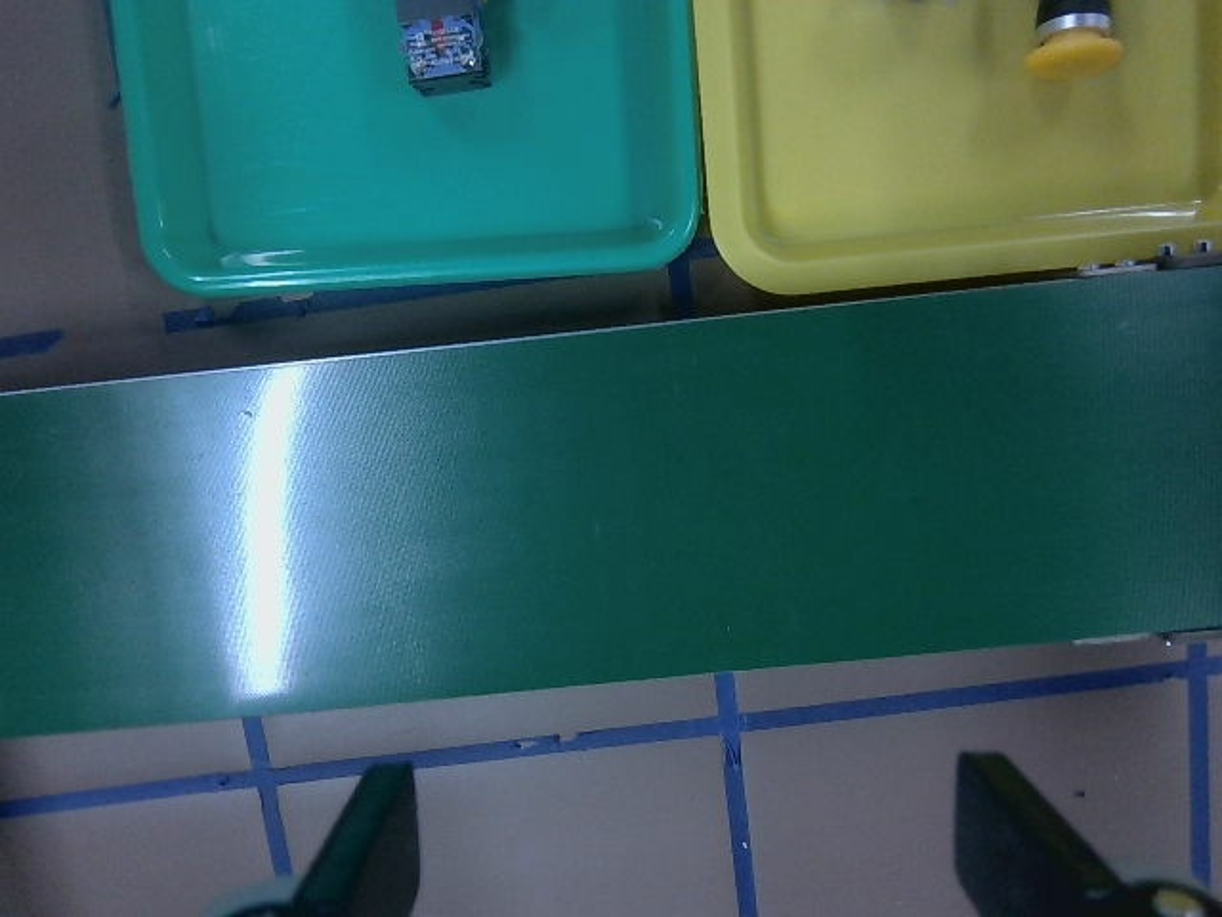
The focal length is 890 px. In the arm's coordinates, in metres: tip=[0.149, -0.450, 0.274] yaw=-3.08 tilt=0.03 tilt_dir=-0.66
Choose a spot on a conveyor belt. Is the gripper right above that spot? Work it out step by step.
Conveyor belt: pixel (611, 514)
Going straight down, the gripper lands at: (657, 551)
Offset right in the image ≈ -0.019 m
Offset up in the image ≈ 0.016 m
Image right, in the arm's axes = (cos(yaw), sin(yaw)) = (cos(-3.08), sin(-3.08)) = (-0.998, -0.062)
Image up, in the arm's axes = (-sin(yaw), cos(yaw)) = (0.062, -0.998)
Move = offset right × image right + offset up × image up = -0.019 × (-0.998, -0.062) + 0.016 × (0.062, -0.998) = (0.020, -0.015) m
Target = tip + move = (0.149, -0.450) + (0.020, -0.015) = (0.169, -0.465) m
Length of the move = √(0.020² + (-0.015)²) = 0.025 m
Lined up (within 0.02 m)? 0.025 ≥ 0.02, so no
